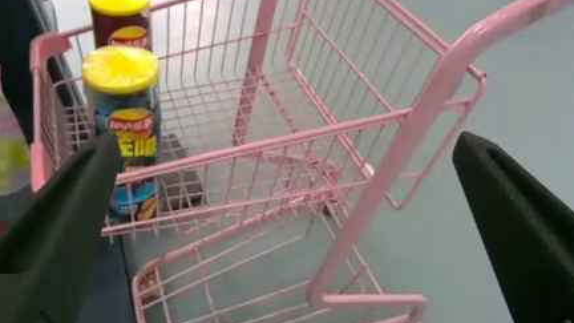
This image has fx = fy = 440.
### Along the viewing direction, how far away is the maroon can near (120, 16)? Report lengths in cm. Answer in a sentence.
From the viewpoint of this photo, the maroon can near (120, 16) is 47.5 centimeters away.

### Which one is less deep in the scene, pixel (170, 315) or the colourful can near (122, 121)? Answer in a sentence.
Pixel (170, 315) and the colourful can near (122, 121) differ in depth, and the closer of them is the colourful can near (122, 121).

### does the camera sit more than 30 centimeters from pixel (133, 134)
Yes

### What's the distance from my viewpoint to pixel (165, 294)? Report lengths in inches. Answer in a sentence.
Pixel (165, 294) is at a depth of 39.6 inches.

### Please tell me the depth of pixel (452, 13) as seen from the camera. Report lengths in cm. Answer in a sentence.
From the lens, pixel (452, 13) is about 214.4 centimeters away.

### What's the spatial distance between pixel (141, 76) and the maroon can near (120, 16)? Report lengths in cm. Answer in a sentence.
The Euclidean distance from pixel (141, 76) to the maroon can near (120, 16) measures 14.5 centimeters.

